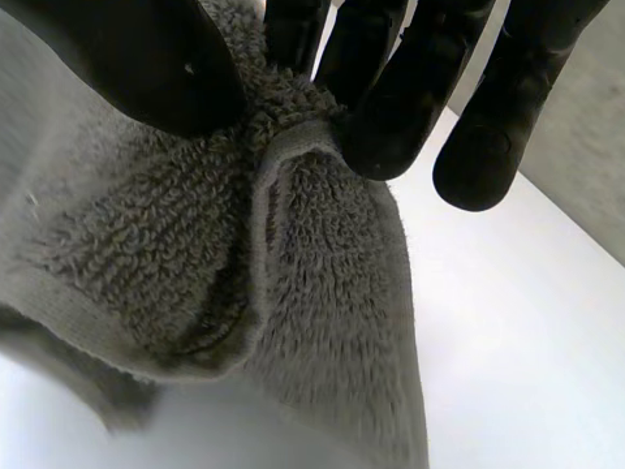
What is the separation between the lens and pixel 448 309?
1.392 feet

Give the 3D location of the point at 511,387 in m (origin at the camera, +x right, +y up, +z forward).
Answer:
(0.150, -0.115, 0.392)

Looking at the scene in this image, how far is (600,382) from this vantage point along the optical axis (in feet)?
1.471

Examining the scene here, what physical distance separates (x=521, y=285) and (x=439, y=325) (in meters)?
0.137

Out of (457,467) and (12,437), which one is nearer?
(12,437)

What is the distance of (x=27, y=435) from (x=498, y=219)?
48.3cm

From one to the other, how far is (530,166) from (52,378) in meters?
0.639

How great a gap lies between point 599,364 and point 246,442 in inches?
14.02

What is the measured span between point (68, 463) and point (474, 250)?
38.9cm

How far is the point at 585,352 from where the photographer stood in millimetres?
468

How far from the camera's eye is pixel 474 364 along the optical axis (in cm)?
39.2

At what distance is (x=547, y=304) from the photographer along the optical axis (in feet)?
1.626

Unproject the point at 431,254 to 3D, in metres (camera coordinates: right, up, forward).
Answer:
(0.108, -0.018, 0.466)

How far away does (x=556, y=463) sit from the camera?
0.362m

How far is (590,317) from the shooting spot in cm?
51.4

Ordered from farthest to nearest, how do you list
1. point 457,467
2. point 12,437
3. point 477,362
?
point 477,362 → point 457,467 → point 12,437

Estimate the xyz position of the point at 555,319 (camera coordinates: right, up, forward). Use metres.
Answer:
(0.227, -0.080, 0.483)

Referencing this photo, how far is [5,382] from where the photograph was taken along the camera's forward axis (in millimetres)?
239

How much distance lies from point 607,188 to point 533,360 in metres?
0.326

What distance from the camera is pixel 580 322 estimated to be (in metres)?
0.498

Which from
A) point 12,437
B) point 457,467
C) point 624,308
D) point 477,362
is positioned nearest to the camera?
point 12,437

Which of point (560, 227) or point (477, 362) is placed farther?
point (560, 227)

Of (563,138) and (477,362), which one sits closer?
(477,362)
